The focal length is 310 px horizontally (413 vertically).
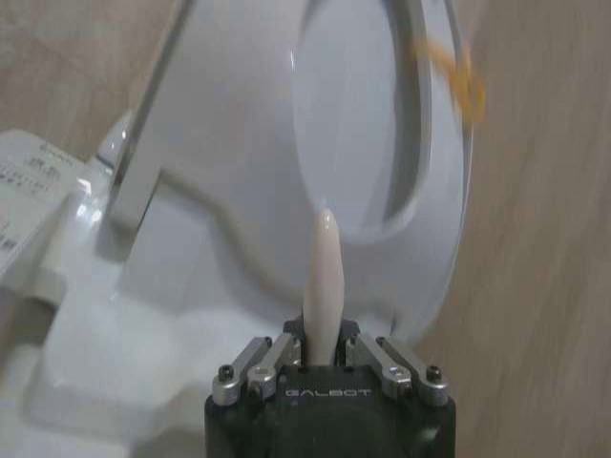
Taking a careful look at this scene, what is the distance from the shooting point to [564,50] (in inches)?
26.90

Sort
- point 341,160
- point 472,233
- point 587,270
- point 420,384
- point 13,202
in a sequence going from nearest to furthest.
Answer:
point 420,384 → point 13,202 → point 341,160 → point 587,270 → point 472,233

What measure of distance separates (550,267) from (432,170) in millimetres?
360

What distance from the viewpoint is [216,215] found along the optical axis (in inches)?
11.27

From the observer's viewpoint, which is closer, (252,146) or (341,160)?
(252,146)

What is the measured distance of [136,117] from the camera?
0.236 m

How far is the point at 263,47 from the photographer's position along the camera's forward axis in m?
0.257

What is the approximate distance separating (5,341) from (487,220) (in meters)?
0.789

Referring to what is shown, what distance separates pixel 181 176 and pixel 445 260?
12.79 inches

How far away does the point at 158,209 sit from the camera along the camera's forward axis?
26.8cm

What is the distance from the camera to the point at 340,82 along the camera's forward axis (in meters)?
0.397

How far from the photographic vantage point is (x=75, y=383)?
0.213 metres

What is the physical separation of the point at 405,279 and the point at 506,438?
13.94 inches

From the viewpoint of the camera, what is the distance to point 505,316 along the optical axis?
1.954 ft

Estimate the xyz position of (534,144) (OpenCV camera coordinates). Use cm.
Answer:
(49.9, -14.6, 66.6)

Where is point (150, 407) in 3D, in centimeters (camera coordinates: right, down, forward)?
(-12.0, 10.1, 23.5)

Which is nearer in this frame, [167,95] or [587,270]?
[167,95]

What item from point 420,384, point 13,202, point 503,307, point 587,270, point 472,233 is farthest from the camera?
point 472,233

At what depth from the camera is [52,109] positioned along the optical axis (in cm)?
43.1

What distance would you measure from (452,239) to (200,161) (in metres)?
0.321

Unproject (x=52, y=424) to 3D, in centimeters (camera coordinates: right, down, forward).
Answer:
(-17.3, 9.7, 20.7)

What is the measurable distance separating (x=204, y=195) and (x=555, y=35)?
34.16 inches

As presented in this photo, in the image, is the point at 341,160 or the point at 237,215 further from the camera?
the point at 341,160
